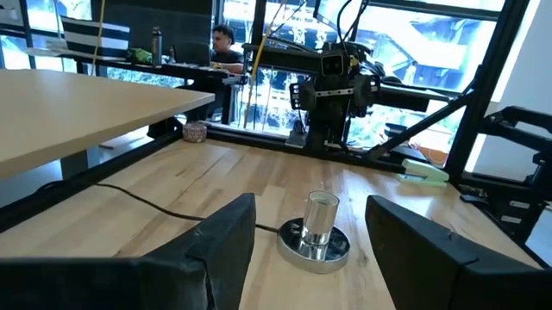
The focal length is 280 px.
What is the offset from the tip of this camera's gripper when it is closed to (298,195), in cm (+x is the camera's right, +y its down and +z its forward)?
(2.9, 5.3, 43.1)

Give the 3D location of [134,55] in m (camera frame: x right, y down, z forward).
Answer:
(-1.206, -0.854, 2.313)

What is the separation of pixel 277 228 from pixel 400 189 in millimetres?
350

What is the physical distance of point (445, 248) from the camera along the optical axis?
6.3cm

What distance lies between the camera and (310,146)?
76.8 cm

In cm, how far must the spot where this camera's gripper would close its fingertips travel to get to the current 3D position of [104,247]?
33.4

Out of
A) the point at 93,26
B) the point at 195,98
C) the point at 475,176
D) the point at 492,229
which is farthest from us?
the point at 93,26

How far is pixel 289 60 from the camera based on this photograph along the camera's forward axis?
1.098m

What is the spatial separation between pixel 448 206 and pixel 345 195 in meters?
0.228

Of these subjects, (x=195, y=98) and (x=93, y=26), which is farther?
(x=93, y=26)

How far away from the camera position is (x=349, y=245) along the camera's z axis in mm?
384

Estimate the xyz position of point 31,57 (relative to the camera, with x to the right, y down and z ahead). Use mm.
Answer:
(-1969, -801, 2202)

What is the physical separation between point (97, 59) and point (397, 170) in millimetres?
2368

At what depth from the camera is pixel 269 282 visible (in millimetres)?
325

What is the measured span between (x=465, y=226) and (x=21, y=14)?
4.434 m

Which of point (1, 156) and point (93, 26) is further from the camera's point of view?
point (93, 26)

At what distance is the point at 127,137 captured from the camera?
628 mm

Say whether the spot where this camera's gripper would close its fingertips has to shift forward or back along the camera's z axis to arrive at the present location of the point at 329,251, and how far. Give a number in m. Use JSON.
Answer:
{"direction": "forward", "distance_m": 0.255}

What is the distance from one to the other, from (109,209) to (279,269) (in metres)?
0.268

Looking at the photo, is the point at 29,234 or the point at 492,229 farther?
the point at 492,229

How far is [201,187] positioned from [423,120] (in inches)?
22.50

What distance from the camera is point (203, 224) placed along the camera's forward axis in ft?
0.254

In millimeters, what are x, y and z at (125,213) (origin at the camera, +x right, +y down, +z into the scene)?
(-226, 83, 409)

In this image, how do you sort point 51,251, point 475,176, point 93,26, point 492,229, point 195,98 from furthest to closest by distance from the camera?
point 93,26 → point 195,98 → point 475,176 → point 492,229 → point 51,251

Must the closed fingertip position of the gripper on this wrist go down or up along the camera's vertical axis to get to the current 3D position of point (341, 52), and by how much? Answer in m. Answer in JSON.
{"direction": "up", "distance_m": 0.229}

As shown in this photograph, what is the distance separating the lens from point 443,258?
5.9cm

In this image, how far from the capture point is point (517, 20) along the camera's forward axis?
0.590 metres
